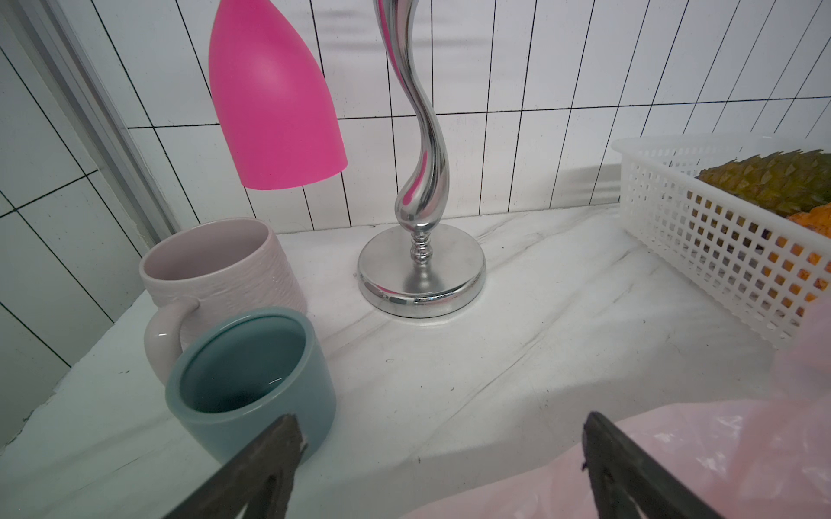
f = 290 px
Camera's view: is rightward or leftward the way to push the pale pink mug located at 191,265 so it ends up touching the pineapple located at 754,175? rightward
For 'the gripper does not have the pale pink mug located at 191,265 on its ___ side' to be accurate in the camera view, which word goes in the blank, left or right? right
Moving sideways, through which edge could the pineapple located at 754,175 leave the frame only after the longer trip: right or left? left
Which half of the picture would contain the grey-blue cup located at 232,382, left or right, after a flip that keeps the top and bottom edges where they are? right
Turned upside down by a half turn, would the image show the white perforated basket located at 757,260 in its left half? yes
